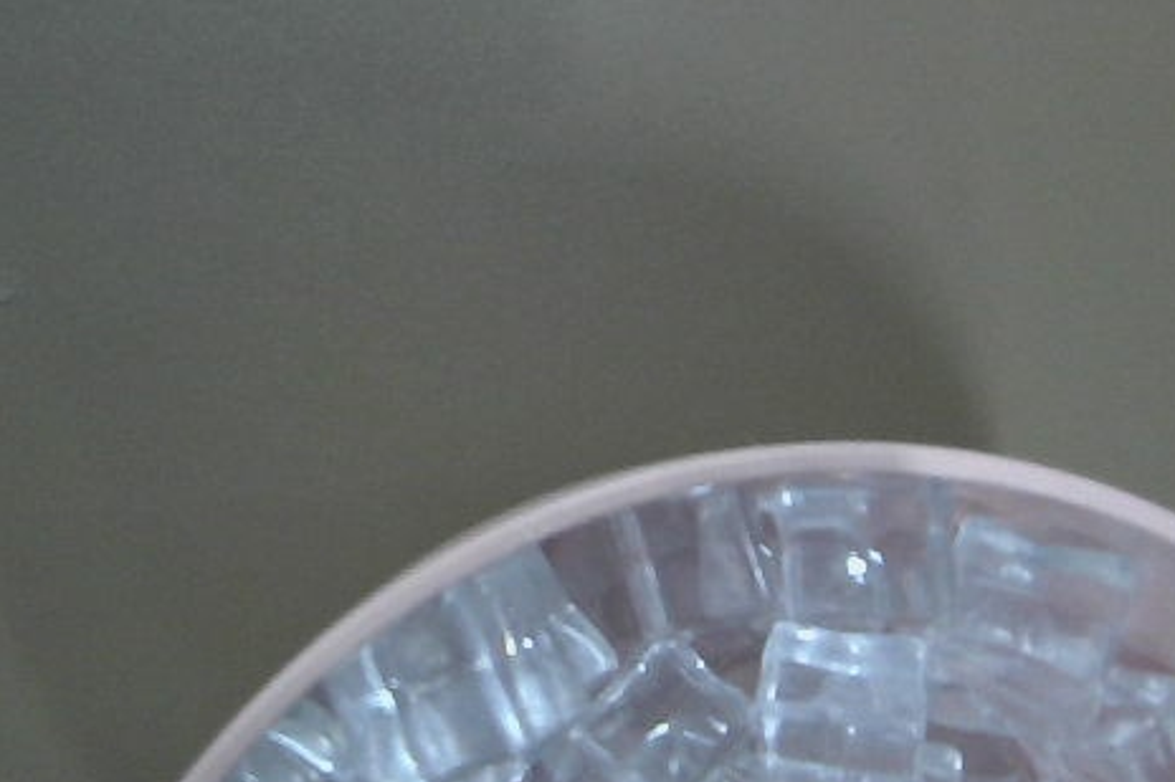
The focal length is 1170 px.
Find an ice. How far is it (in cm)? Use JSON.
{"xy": [844, 694], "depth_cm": 19.4}
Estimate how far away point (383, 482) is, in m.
0.24
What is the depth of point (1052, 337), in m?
0.26
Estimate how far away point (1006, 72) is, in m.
0.25
